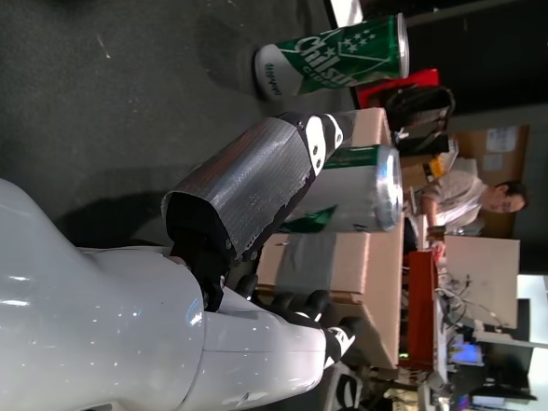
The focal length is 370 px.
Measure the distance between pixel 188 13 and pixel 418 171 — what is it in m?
4.382

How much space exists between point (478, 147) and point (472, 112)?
3.364ft

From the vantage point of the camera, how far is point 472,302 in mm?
1880

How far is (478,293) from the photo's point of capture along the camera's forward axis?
73.66 inches

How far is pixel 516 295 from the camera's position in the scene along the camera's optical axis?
1.770 metres

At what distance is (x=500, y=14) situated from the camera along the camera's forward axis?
2753 millimetres

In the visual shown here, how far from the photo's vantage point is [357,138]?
1.214 ft

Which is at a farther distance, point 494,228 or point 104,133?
point 494,228

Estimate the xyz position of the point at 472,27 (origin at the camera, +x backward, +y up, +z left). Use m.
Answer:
(-2.866, 1.439, -1.606)

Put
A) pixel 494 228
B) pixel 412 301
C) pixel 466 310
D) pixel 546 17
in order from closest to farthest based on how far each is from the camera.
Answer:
pixel 412 301, pixel 466 310, pixel 546 17, pixel 494 228

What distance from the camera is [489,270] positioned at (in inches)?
72.56

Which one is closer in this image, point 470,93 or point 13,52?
point 13,52

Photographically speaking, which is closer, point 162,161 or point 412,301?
point 162,161

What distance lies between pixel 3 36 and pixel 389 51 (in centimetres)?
25.2

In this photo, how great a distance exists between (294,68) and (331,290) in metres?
0.194

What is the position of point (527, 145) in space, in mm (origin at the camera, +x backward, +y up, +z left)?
(-3743, 630, -2678)

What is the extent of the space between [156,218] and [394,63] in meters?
0.222

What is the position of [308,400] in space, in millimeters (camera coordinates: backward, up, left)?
(-403, -216, -39)

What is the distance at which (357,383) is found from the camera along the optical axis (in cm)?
153.6

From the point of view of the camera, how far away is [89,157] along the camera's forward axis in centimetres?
18.4

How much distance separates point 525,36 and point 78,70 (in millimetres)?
3632

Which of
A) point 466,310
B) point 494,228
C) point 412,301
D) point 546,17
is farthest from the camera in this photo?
point 494,228

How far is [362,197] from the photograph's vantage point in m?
0.198
